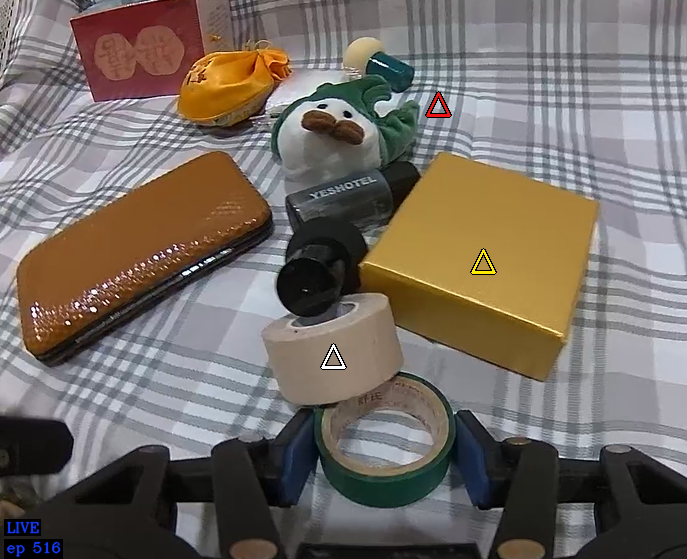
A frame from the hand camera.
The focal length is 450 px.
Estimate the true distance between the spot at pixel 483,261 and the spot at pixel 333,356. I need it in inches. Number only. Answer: 2.8
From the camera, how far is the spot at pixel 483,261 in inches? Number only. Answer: 6.9
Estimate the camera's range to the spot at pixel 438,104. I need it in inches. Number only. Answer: 12.4
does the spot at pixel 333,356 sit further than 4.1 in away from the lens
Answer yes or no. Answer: yes
